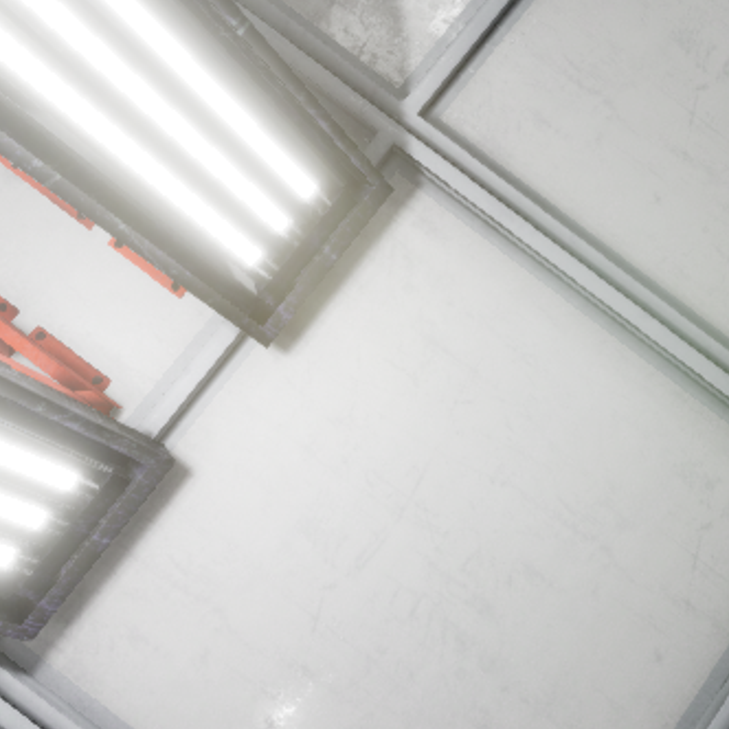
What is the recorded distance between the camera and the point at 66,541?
199 cm

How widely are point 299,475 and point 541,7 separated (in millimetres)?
1707

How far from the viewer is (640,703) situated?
2.06m

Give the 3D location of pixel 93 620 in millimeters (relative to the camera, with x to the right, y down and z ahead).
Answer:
(-767, 737, 2163)

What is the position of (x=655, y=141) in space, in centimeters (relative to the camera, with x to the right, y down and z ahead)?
(96, -74, 220)

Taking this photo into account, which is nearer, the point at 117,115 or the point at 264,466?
the point at 117,115

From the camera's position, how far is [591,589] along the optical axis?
82.5 inches

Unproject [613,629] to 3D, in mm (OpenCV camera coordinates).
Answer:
(767, 803, 2083)

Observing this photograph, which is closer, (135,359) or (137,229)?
(137,229)

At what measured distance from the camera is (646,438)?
2.12 meters

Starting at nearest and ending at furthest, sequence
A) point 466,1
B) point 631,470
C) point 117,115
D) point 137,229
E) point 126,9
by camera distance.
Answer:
point 126,9 → point 117,115 → point 137,229 → point 631,470 → point 466,1

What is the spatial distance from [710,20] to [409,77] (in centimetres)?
104

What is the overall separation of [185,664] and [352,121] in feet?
5.63

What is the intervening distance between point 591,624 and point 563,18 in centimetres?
195

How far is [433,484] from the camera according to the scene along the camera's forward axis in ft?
7.04

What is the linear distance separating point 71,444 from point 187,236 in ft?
2.10

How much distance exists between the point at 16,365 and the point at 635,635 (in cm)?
189

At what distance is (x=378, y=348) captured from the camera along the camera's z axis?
2186 mm

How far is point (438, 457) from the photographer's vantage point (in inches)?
84.6

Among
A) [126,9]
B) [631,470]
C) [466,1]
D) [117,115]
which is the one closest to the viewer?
[126,9]

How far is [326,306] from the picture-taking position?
2.20 metres

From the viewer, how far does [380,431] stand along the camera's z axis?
216cm

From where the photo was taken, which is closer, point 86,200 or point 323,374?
point 86,200
